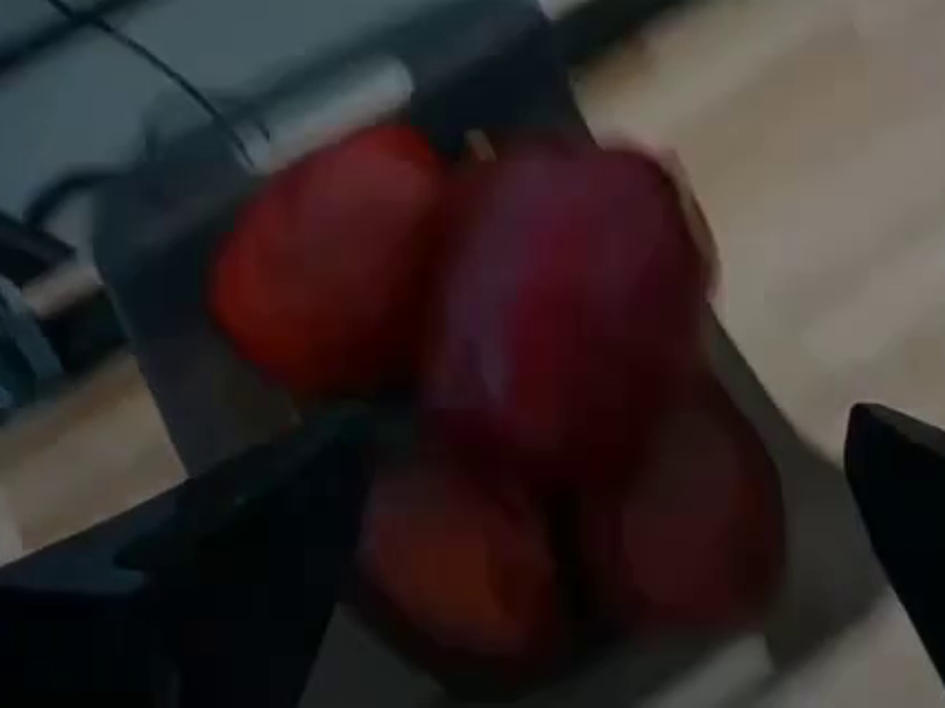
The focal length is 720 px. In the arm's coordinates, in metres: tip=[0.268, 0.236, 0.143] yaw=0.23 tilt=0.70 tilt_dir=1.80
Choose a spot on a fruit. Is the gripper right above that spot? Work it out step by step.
Fruit: pixel (319, 281)
Where the gripper would land: (600, 494)
Gap right in the image: about -0.074 m
Gap up in the image: about 0.055 m
Image right, in the arm's axes = (cos(yaw), sin(yaw)) = (cos(0.23), sin(0.23)) = (0.974, 0.228)
Image up, in the arm's axes = (-sin(yaw), cos(yaw)) = (-0.228, 0.974)
Move = gap right * image right + gap up * image up = -0.074 * (0.974, 0.228) + 0.055 * (-0.228, 0.974) = (-0.085, 0.037) m
Target = tip + move = (0.268, 0.236) + (-0.085, 0.037) = (0.183, 0.273) m
Length of the move = sqrt((-0.085)^2 + 0.037^2) = 0.093 m
Lined up (within 0.02 m)? 0.093 >= 0.02, so no
